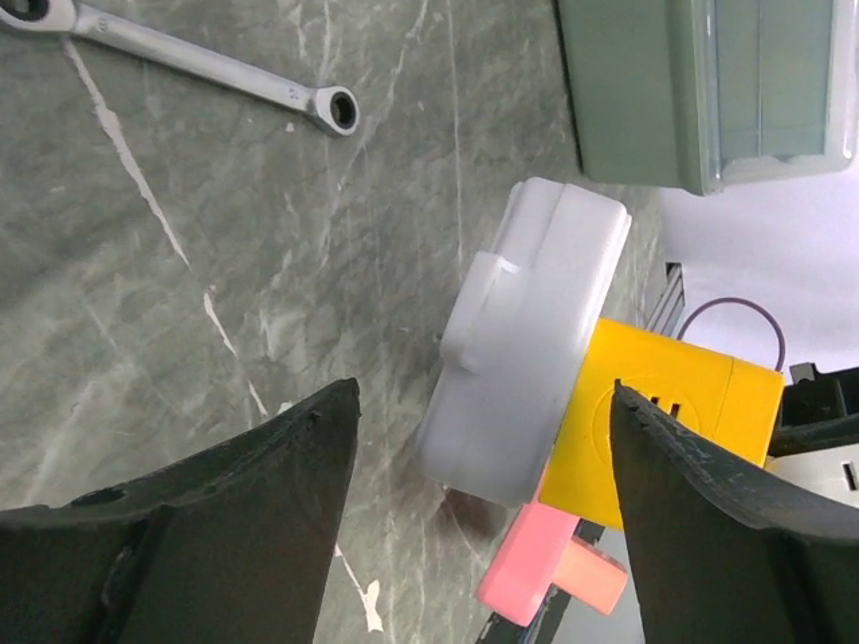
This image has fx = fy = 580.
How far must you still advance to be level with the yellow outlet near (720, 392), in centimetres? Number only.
1
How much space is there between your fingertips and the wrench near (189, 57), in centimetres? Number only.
16
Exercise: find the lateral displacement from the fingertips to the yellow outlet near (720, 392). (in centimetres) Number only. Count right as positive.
7
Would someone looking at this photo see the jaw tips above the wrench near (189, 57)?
no
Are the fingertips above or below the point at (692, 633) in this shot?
above
